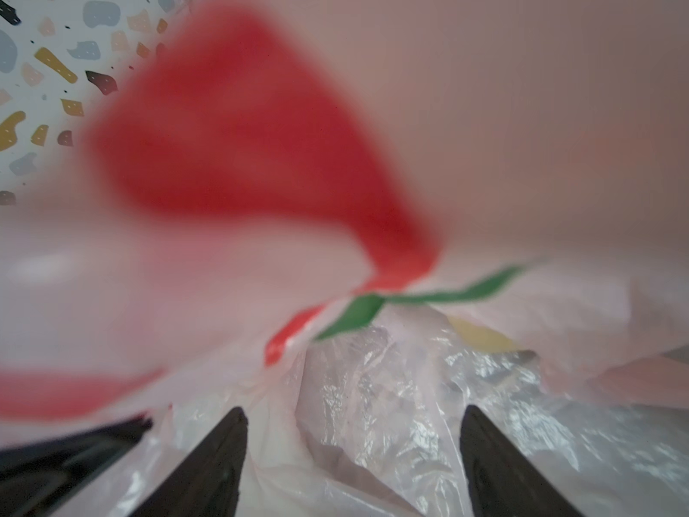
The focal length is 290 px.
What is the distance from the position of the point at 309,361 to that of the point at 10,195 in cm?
56.6

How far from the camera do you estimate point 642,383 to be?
13.3cm

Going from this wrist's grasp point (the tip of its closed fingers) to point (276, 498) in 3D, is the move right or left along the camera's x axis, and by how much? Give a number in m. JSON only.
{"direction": "left", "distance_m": 0.058}

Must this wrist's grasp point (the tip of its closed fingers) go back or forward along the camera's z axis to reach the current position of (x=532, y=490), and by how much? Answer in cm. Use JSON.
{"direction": "back", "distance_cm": 3.5}

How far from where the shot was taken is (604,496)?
0.441 ft

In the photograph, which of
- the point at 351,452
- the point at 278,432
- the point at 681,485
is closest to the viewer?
the point at 681,485

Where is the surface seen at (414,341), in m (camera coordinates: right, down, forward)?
(0.048, 0.053, 0.197)

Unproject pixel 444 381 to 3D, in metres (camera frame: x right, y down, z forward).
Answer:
(0.064, 0.074, 0.183)

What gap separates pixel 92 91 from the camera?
51.2 cm

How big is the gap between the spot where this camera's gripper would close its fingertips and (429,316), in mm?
114

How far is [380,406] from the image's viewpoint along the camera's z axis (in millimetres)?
204

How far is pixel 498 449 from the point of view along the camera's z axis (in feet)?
0.234

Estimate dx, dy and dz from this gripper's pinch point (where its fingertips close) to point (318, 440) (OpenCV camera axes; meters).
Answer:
(-0.022, 0.084, 0.134)

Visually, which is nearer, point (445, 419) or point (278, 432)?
point (445, 419)

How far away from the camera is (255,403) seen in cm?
27.2

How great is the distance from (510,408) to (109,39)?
75.3 cm

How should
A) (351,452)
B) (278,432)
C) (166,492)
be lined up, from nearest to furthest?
(166,492) < (351,452) < (278,432)

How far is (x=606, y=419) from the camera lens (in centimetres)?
13.8

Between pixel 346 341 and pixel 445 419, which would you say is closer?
pixel 445 419

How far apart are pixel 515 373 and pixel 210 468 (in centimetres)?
15.9

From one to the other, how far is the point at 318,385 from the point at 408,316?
94 millimetres

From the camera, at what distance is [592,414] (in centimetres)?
14.1

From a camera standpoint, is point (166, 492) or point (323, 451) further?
point (323, 451)

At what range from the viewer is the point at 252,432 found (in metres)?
0.269

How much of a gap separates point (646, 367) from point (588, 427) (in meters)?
0.038

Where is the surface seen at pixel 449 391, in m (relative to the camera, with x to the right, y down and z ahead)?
(0.066, 0.078, 0.180)

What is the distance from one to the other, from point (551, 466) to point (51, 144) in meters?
0.734
